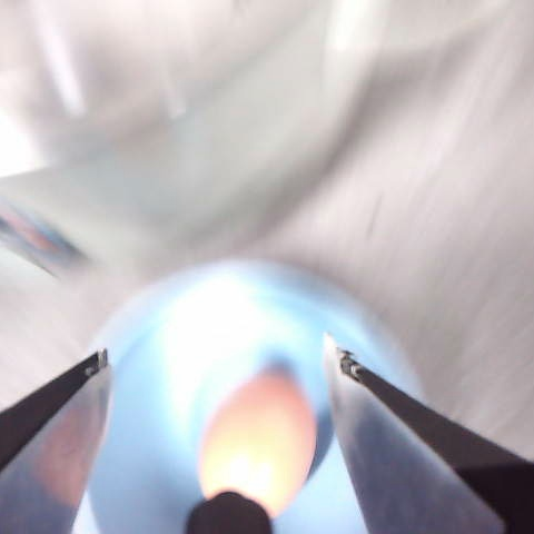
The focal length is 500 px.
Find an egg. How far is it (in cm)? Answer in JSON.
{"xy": [257, 439], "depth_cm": 17.7}
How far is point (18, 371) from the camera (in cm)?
23.0
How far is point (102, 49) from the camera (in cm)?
23.6
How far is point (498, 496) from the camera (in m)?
0.067
